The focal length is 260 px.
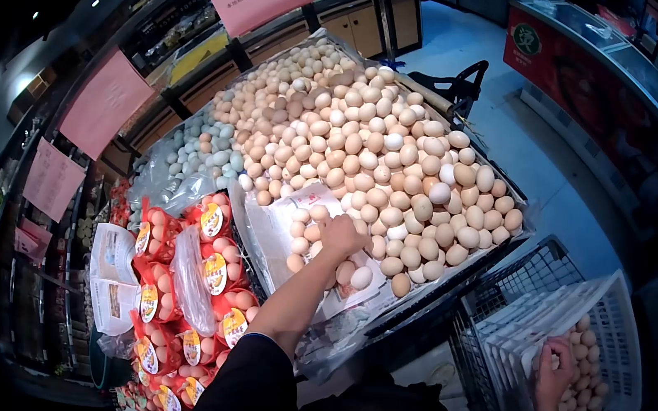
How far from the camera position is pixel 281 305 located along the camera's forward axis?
13.93 inches

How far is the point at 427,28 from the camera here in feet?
6.541

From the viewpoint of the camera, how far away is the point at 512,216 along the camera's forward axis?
44.7 centimetres

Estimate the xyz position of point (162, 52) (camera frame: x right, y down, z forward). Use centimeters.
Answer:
(-223.4, -195.2, 231.3)

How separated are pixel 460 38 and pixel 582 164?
1676 millimetres

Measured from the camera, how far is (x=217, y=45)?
4.631ft

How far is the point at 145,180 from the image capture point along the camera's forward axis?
0.770 meters

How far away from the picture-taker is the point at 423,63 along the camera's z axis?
1915 millimetres

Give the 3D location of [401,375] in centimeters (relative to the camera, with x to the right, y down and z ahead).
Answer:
(34.0, 85.8, 103.6)

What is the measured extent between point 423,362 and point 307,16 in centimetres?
232.8

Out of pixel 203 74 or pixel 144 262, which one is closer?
pixel 144 262

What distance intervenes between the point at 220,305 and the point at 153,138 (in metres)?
1.747

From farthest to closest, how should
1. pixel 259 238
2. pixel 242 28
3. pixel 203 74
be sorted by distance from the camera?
1. pixel 203 74
2. pixel 259 238
3. pixel 242 28

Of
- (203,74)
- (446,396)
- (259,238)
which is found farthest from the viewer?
(203,74)

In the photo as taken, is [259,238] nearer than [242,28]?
No

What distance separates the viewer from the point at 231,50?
1.445 meters

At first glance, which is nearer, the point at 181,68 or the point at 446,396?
the point at 446,396

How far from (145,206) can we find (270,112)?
490 mm

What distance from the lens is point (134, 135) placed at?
4.792 ft

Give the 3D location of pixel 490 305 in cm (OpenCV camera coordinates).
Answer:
(56.9, 36.3, 72.6)

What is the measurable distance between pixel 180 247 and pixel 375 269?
1.529 ft

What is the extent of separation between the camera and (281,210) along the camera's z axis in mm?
708

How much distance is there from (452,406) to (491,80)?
2.261 meters
